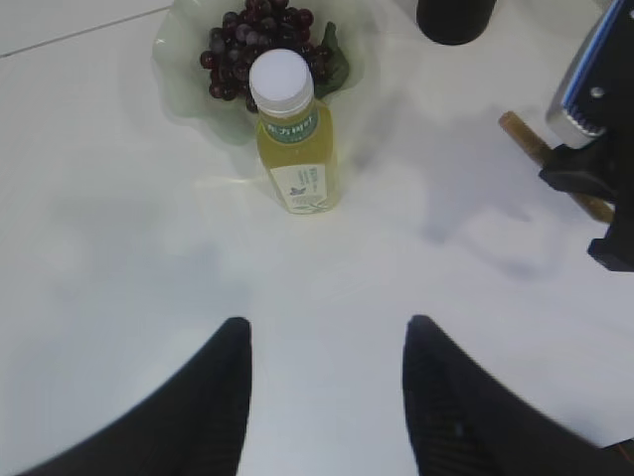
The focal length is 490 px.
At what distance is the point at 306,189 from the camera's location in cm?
42.1

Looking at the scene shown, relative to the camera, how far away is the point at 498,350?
448 millimetres

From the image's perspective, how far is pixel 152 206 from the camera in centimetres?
51.4

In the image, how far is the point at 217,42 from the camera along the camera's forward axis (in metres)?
0.505

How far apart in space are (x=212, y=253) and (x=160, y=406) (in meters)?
0.423

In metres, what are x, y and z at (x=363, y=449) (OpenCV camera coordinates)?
(0.040, 0.185, 0.437)

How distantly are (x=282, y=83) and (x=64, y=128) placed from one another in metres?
0.356

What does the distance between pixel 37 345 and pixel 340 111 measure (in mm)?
385

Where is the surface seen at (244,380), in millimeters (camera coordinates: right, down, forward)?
(-16, 32, 112)

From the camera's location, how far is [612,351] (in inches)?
17.33

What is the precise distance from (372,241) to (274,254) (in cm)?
9.8

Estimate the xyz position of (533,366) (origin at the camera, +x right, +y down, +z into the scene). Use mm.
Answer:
(192, 114, 443)

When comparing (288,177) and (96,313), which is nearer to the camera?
(288,177)

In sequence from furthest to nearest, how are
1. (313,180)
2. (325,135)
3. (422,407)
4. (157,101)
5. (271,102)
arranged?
1. (157,101)
2. (313,180)
3. (325,135)
4. (271,102)
5. (422,407)

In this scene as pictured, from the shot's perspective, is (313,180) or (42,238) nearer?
(313,180)

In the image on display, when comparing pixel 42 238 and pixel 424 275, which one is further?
pixel 42 238

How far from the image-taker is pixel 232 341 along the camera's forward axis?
0.103 meters

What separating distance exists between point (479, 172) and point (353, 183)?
12.7 centimetres

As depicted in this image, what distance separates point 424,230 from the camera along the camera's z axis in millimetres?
483

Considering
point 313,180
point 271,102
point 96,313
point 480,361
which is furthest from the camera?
point 96,313

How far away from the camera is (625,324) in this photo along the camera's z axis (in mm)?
445

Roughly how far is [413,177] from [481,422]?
1.437ft

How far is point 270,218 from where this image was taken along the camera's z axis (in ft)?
1.638
